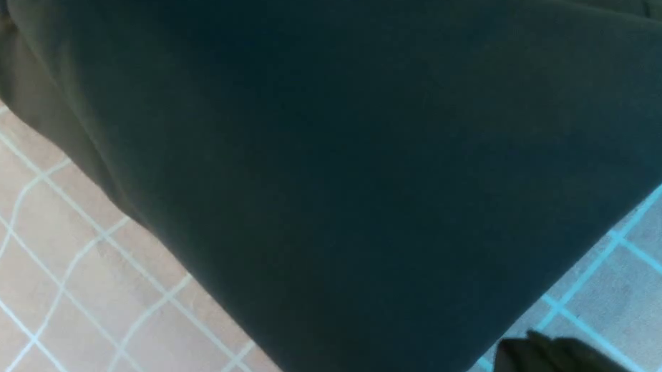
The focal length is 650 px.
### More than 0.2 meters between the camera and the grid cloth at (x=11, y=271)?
Yes

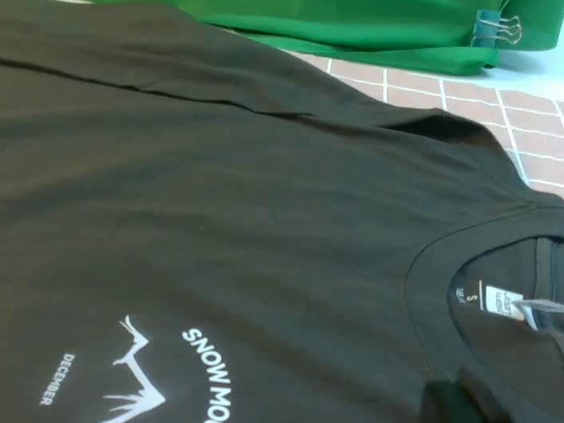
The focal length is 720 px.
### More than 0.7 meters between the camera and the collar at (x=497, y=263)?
No

